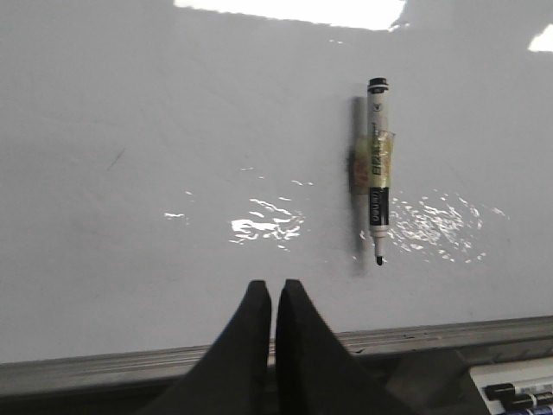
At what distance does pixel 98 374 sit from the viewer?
0.914ft

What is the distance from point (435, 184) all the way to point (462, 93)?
8.1 centimetres

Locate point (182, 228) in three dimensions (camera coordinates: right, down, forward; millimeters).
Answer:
(-65, 27, 295)

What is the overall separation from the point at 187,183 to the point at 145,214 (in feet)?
0.115

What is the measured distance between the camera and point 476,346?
36.2cm

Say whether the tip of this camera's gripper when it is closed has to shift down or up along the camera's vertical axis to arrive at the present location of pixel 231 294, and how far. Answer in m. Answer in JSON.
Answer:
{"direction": "down", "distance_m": 0.041}

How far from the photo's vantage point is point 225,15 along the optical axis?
0.305 meters

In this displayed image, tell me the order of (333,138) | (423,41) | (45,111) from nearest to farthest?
(45,111), (333,138), (423,41)

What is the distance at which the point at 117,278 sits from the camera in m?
0.283

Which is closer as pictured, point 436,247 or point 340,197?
point 340,197

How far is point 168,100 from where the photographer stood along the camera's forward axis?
293 mm

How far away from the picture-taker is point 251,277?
309 mm

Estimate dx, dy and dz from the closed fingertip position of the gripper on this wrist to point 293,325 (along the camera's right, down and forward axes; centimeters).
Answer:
(0.4, -0.5, -2.7)

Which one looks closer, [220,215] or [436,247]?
[220,215]

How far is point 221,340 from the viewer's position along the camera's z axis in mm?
82

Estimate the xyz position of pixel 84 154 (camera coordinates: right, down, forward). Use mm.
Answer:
(-125, -23, 277)

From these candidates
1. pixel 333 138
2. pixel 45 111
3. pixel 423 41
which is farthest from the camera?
pixel 423 41

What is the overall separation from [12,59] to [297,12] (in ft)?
0.637

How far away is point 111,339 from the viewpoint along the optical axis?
0.281m

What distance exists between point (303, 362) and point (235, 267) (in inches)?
9.22

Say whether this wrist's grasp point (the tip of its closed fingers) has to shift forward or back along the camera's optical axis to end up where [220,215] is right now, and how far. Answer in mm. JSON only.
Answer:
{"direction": "forward", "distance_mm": 187}

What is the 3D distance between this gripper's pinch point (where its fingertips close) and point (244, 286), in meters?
0.197

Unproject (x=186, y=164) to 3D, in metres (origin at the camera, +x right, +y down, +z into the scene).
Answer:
(-0.063, -0.018, 0.296)

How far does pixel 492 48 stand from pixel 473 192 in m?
0.125

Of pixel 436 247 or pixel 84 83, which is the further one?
pixel 436 247

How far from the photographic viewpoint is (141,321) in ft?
0.941

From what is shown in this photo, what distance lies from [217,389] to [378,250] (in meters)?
0.266
